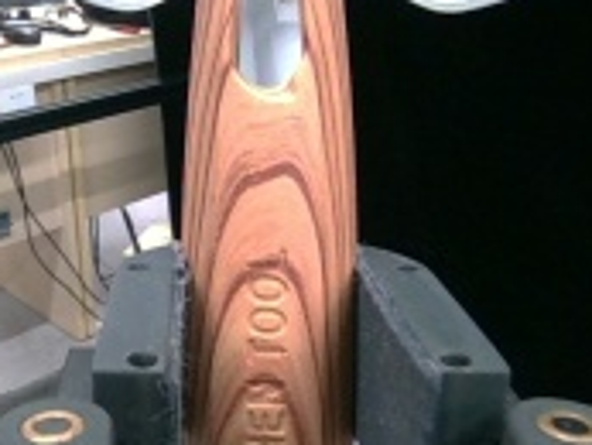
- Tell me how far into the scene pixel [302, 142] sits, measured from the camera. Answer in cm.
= 9.6
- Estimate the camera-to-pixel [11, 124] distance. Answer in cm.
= 114.9
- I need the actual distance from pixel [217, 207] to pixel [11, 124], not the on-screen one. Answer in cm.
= 115.4
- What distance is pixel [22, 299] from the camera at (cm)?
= 193.2
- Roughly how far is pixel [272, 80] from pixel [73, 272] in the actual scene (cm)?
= 171.5
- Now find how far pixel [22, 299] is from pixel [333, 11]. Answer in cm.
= 199.4
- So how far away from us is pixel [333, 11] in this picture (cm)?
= 9.9
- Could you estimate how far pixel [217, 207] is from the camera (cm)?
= 9.6
